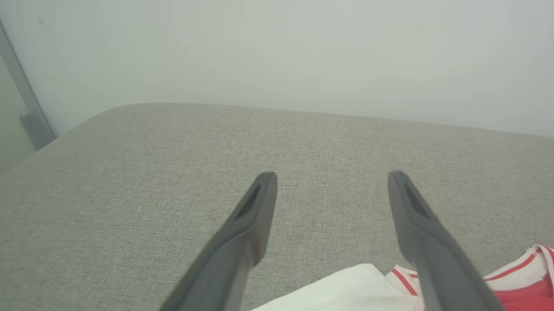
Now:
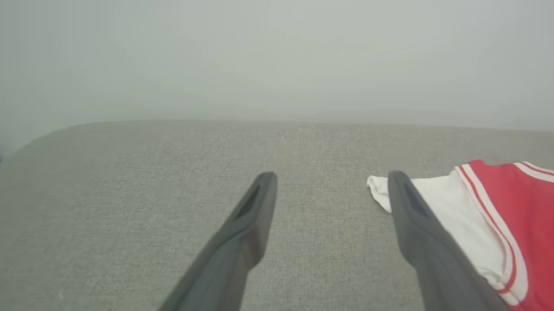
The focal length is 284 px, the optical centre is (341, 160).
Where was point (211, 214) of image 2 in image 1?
[238, 186]
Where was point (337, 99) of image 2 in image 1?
[346, 113]
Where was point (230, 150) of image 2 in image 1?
[254, 143]
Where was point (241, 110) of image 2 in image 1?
[260, 118]
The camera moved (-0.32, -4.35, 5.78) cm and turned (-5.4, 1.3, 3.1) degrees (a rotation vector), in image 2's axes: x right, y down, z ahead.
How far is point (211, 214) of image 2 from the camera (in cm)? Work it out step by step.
Same point in image 1: (238, 186)
Lens distortion: small
Without the rotation = (238, 186) rotated by (5.4, -1.3, -3.1) degrees = (232, 165)
Shift in y = 165 - 214 = -49 px
Pixels from centre = 165 - 160 = 5 px
Depth = (focal length * move down - pixels from centre * move ahead) / shift = (284 * (-4.35) - 5 * 5.78) / (-49) = (-1235.4 - 28.9) / (-49) = -1264.3 / (-49) = 25.8 cm
